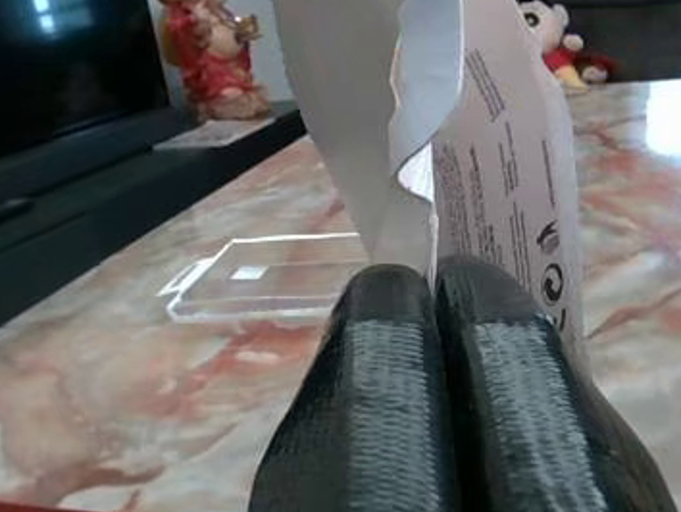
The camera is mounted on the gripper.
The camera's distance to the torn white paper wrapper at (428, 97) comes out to 108 millimetres.
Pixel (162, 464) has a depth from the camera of 326 millimetres.
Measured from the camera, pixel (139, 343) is 443 millimetres away.
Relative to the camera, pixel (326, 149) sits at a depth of 159 millimetres.
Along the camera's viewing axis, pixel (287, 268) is 514 millimetres out.
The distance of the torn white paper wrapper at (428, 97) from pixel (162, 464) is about 257 millimetres.
